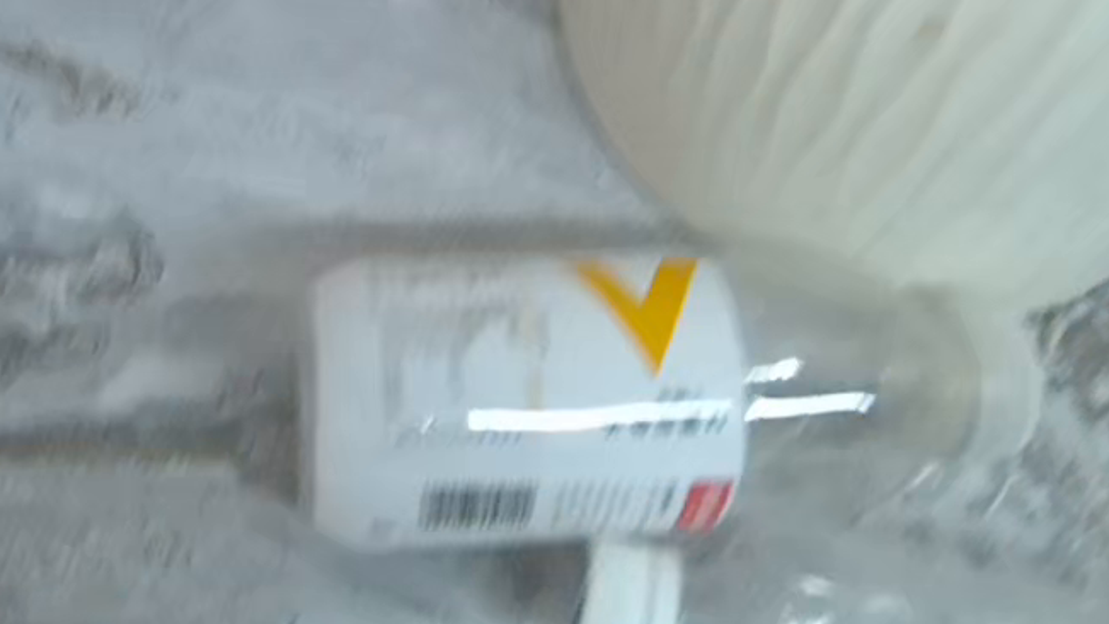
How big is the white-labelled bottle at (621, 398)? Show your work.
Physical size ≈ 18.5 cm
Edge pixels: (301, 405), (1037, 389)
Size in pixels = √((1037 − 301)² + (405 − 389)²) = 736 px
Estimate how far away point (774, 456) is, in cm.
32.6
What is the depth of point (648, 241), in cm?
35.7
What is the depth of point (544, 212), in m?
0.36
